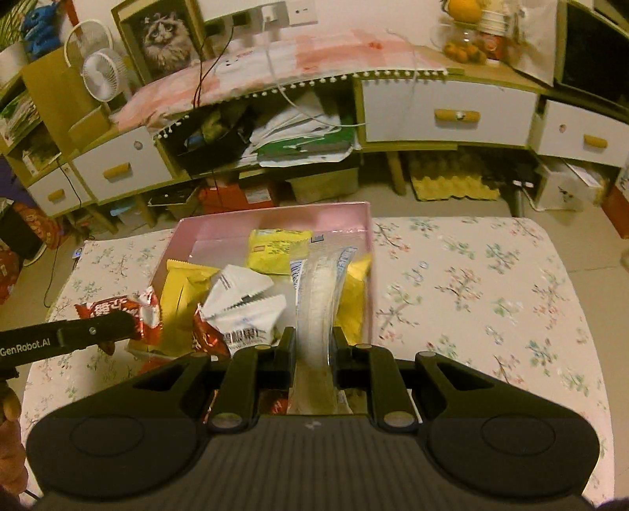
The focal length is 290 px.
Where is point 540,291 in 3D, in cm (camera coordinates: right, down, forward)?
(26.6, 2.8, 26.4)

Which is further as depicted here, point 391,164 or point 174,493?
point 391,164

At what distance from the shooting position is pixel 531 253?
0.297 metres

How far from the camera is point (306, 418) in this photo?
55 mm

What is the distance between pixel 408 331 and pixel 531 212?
79.5 cm

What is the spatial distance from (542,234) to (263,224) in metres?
0.386

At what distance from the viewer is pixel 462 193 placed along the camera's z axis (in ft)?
2.619

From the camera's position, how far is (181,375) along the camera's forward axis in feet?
0.238

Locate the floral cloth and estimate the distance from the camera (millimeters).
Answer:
(472, 283), 290 millimeters

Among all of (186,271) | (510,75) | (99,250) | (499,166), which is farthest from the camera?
(499,166)

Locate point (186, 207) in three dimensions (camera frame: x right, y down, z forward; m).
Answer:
(-0.418, -0.198, 0.901)

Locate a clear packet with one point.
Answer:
(319, 291)

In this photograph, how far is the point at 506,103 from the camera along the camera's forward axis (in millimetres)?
525

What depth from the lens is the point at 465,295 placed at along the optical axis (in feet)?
0.928

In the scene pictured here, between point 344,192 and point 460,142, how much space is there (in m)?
0.386

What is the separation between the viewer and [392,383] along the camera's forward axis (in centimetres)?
6.9

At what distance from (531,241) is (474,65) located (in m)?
0.588

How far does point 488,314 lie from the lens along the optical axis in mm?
264

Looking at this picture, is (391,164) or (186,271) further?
(391,164)
